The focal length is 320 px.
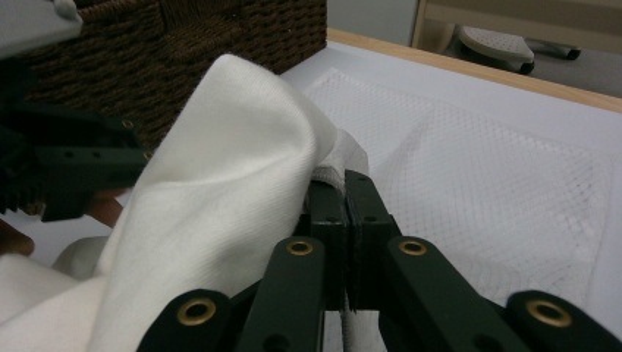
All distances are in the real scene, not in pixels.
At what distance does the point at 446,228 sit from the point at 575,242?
0.080 m

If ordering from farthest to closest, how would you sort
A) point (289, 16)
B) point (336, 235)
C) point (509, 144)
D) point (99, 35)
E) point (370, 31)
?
1. point (370, 31)
2. point (289, 16)
3. point (509, 144)
4. point (99, 35)
5. point (336, 235)

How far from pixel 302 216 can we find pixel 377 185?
0.166 m

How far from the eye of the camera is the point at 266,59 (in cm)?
34.9

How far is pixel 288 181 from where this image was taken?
8.7cm

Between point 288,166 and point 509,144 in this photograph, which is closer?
point 288,166

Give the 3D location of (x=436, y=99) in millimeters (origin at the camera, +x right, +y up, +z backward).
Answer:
(131, 80, -330)

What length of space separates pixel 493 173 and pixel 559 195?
4.6 cm

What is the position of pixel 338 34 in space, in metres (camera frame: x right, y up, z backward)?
(0.042, 0.216, -0.486)

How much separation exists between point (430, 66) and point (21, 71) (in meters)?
0.383

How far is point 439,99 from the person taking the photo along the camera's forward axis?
0.330 meters

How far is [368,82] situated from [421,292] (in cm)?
33.1

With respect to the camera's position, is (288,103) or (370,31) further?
(370,31)

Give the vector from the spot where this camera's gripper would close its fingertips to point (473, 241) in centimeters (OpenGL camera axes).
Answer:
(9.8, -3.7, -9.6)

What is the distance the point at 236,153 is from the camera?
9.7 centimetres

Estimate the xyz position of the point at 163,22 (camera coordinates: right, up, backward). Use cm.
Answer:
(-11.5, 11.9, -24.7)

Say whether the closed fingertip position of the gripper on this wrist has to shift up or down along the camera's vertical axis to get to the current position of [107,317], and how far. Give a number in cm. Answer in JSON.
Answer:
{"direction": "down", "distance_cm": 3.0}

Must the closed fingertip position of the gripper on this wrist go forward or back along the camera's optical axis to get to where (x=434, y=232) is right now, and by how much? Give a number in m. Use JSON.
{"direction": "forward", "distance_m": 0.102}

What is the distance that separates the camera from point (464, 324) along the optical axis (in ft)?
0.156

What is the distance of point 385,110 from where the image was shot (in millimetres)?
321

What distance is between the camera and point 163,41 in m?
0.254

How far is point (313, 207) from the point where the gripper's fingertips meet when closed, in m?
0.027

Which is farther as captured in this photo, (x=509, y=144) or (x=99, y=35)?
(x=509, y=144)

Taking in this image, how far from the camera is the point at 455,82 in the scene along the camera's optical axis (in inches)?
13.96

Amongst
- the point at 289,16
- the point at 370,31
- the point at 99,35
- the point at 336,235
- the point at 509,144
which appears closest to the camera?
the point at 336,235

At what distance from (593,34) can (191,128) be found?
1.421 metres

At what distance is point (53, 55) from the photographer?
0.665ft
